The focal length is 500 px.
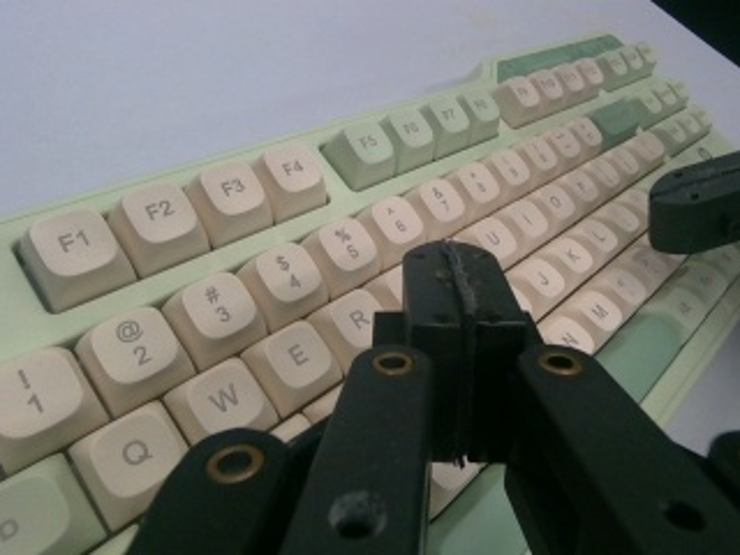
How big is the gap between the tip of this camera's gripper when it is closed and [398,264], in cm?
3.4

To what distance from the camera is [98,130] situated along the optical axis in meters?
0.178

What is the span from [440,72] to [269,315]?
195 millimetres

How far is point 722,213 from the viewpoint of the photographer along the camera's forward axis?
14.7 centimetres

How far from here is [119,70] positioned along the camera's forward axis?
0.646ft

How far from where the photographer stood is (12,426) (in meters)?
0.090

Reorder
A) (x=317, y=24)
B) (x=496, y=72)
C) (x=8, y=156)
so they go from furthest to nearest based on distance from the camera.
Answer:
(x=317, y=24)
(x=496, y=72)
(x=8, y=156)

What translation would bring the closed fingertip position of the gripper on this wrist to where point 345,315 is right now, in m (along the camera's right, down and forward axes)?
(-0.021, 0.007, 0.014)

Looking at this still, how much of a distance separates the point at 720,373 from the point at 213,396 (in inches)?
7.95

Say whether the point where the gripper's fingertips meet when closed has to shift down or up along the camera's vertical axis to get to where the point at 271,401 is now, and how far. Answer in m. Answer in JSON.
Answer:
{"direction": "down", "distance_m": 0.025}

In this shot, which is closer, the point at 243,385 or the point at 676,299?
the point at 243,385

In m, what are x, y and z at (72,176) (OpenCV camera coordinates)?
(-0.095, -0.032, 0.164)

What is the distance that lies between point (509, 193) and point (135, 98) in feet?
0.468

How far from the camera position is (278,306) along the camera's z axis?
0.120 meters

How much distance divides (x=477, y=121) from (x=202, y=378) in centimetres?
13.2

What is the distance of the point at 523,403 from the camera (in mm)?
67

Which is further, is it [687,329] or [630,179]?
[630,179]

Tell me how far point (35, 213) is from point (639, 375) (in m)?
0.168

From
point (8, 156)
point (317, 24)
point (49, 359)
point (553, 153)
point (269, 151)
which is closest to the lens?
point (49, 359)

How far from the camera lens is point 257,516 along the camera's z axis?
51 mm

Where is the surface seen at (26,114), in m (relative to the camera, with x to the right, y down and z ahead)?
(-0.115, -0.055, 0.173)

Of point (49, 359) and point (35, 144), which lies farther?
point (35, 144)

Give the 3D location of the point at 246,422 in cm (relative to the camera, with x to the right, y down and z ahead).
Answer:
(-2.5, 3.0, 10.5)

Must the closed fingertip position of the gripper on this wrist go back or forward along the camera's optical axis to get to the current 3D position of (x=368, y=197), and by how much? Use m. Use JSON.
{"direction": "forward", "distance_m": 0.044}

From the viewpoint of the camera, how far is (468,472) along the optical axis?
111mm

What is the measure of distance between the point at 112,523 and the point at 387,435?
2.58 inches

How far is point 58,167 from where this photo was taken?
6.50 inches
